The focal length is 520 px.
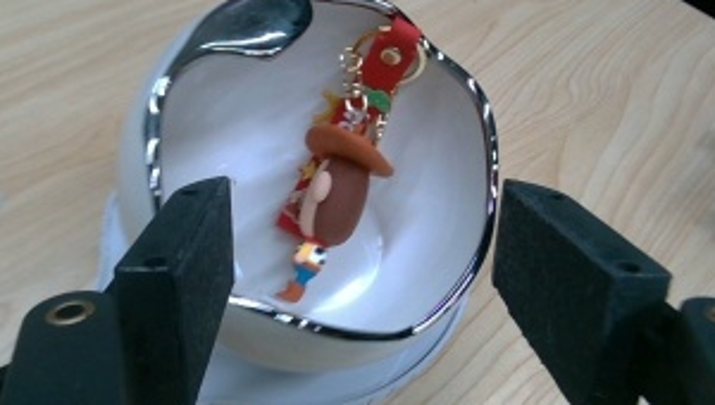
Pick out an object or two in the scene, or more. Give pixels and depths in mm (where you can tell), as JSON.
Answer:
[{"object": "keychain", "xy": [342, 189], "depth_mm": 200}, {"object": "bowl", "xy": [203, 127]}]

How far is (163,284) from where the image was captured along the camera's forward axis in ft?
0.225

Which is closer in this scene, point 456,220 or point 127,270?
point 127,270

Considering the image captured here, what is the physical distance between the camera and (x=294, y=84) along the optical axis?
0.684ft

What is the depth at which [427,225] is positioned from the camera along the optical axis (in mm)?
213

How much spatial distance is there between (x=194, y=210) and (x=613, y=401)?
70mm

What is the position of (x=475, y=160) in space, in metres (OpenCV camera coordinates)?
(0.044, -0.016, 0.199)

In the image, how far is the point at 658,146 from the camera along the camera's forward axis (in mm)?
330

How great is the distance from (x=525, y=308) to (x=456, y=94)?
12.2 cm

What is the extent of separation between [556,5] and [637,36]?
62mm

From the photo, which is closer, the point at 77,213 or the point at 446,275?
the point at 446,275

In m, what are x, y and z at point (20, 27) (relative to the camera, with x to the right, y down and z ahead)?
(-0.202, -0.105, 0.291)

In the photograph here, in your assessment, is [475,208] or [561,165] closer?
[475,208]

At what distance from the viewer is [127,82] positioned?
11.11 inches

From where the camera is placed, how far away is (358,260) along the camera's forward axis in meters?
0.229

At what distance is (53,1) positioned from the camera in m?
0.308

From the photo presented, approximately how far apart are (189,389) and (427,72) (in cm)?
16.1

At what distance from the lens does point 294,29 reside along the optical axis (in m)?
0.155
